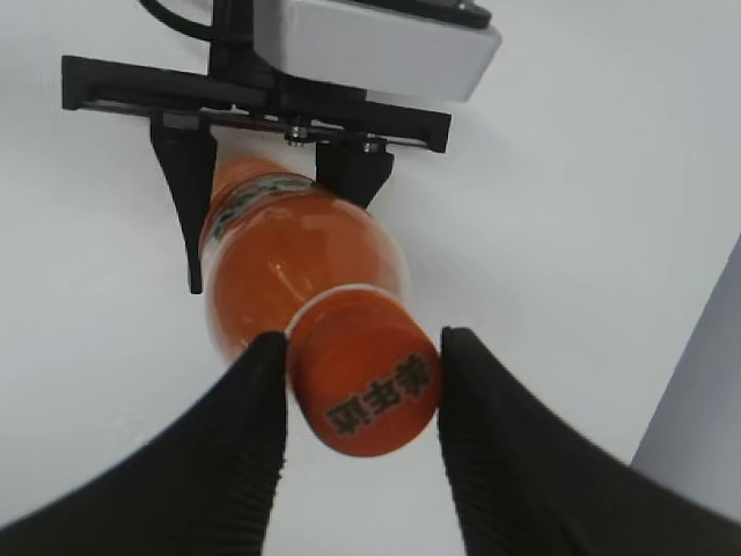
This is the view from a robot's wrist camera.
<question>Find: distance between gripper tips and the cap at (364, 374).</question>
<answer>1.4 cm</answer>
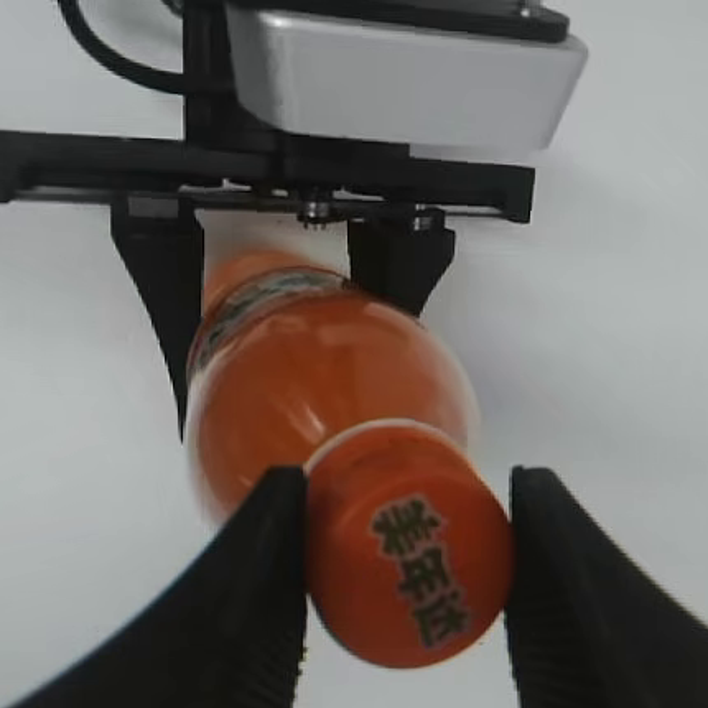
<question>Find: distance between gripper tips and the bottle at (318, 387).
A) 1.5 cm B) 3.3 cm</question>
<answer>B) 3.3 cm</answer>
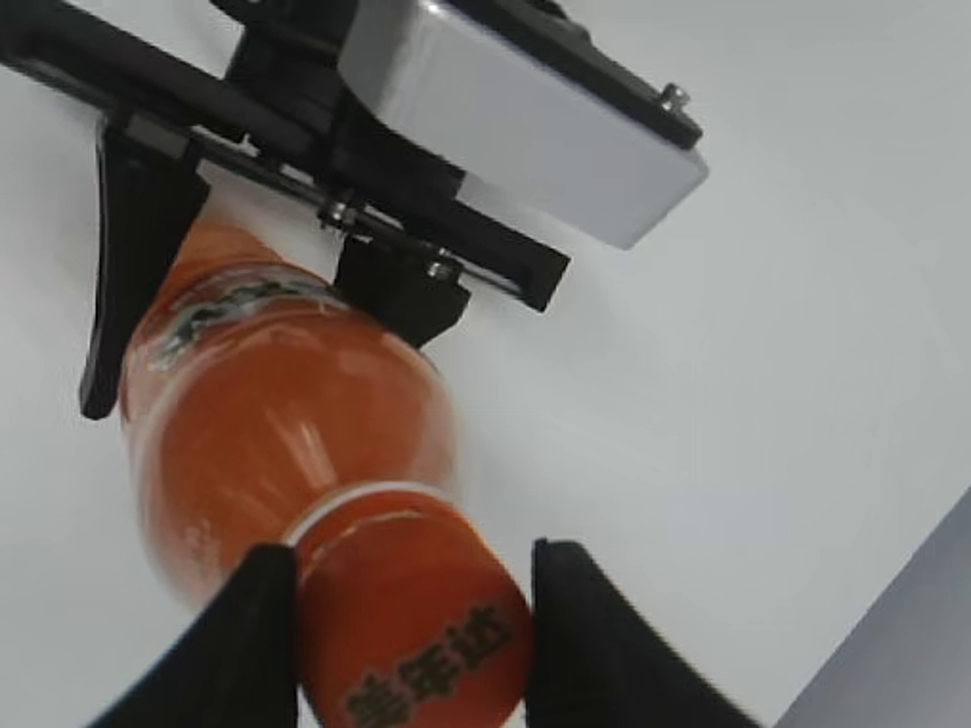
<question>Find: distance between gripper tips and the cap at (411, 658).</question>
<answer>1.2 cm</answer>
